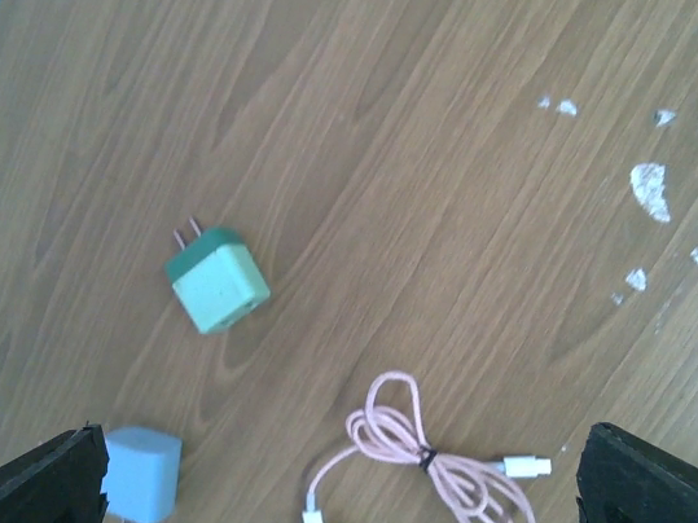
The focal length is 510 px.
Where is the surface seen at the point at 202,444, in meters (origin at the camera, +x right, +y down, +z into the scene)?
(-0.086, 0.108, 0.293)

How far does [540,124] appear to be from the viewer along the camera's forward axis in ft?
0.79

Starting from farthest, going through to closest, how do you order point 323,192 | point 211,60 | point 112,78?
point 112,78 → point 211,60 → point 323,192

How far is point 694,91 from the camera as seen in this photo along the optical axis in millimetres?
222

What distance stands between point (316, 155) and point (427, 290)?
9.4cm

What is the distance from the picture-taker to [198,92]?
30.2 cm

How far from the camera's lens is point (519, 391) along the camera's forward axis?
239mm

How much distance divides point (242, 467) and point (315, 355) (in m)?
0.08

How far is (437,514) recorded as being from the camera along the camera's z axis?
249 millimetres

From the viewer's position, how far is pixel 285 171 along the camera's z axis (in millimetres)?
282

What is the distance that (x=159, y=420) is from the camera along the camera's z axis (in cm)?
30.3

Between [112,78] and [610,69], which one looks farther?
[112,78]

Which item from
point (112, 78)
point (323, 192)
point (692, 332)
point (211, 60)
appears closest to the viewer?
point (692, 332)

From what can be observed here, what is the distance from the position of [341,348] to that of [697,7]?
8.77 inches

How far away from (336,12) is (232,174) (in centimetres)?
10.4

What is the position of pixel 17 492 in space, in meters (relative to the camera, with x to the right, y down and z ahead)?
(-0.046, 0.032, 0.067)

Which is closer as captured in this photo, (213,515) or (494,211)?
(494,211)

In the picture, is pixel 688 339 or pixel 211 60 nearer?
pixel 688 339

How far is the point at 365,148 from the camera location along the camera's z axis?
0.27m

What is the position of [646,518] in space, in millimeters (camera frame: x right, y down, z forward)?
(44, 38, 75)

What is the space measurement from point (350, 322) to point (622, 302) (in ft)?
0.42

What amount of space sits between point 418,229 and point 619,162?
0.09 m

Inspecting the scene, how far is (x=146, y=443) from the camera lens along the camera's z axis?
0.28 meters
